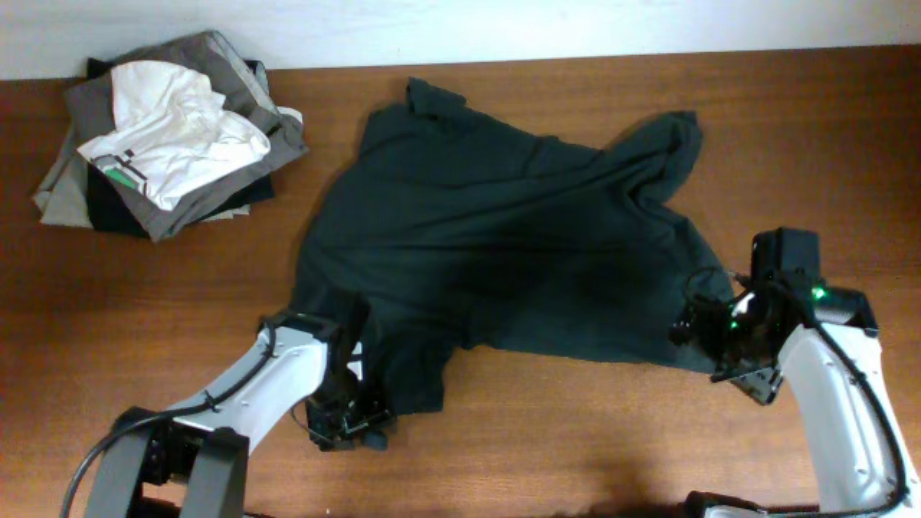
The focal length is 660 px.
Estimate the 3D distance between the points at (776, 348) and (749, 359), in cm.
10.9
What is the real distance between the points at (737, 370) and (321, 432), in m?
0.482
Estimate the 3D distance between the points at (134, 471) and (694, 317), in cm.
58.9
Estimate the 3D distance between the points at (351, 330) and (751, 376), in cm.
44.8
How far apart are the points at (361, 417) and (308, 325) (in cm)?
18.4
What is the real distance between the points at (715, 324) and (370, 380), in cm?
41.1
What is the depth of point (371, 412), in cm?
78.1
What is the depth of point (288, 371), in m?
0.565
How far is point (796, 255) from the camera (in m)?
0.634
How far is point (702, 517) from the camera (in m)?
0.683
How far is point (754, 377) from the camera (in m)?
0.723
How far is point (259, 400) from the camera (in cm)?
51.4
